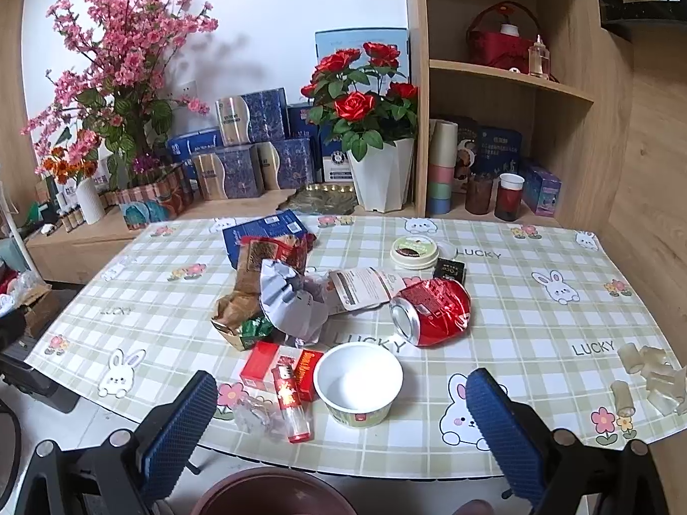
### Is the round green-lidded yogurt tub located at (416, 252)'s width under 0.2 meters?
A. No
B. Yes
B

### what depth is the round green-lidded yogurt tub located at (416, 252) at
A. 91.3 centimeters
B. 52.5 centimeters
B

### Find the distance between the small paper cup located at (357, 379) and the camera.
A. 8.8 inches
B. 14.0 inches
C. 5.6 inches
B

